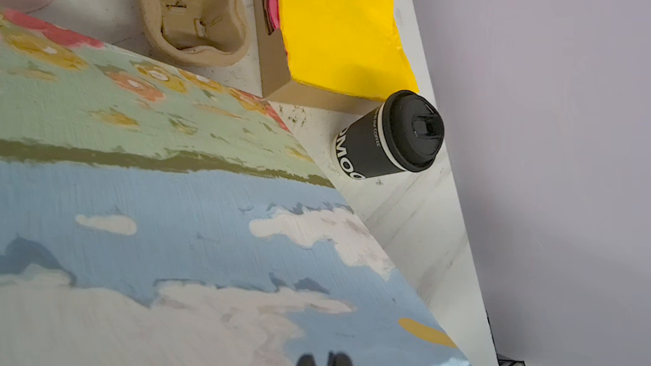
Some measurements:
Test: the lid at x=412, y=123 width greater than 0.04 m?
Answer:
Yes
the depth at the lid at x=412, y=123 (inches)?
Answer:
18.0 in
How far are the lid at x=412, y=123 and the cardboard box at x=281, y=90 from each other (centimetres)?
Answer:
15.0 cm
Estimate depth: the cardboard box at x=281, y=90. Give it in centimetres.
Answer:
46.8 cm
